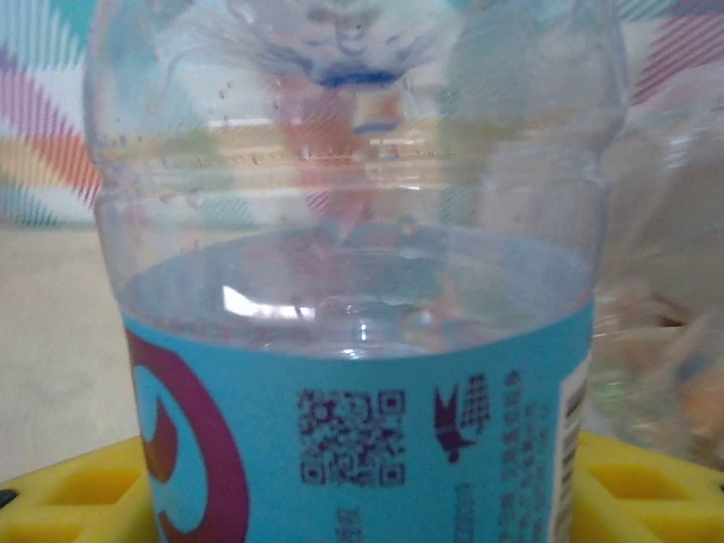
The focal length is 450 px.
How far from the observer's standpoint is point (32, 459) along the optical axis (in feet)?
1.649

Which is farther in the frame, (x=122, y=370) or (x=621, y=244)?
(x=122, y=370)

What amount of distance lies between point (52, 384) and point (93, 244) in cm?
22.1

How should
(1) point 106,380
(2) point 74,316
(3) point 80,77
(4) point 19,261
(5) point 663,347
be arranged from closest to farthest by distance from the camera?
(5) point 663,347, (3) point 80,77, (1) point 106,380, (2) point 74,316, (4) point 19,261

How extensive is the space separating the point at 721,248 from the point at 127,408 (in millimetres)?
600

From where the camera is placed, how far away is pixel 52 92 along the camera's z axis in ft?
1.623

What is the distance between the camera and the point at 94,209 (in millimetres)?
674

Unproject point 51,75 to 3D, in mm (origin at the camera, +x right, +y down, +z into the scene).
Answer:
(-329, -213, 475)

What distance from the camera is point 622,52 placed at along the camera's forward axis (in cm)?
36.7

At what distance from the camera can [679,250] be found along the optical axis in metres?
0.341

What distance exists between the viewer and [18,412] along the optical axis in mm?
539

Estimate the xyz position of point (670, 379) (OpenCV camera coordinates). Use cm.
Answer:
(23.0, 7.8, 32.3)

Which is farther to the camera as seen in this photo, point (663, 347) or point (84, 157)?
point (84, 157)

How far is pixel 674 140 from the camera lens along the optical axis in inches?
10.41

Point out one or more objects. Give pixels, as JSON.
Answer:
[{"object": "blue label", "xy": [362, 430]}]

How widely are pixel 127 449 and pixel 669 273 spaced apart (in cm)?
41.4

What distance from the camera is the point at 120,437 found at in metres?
0.499

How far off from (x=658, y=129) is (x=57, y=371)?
67.0 centimetres
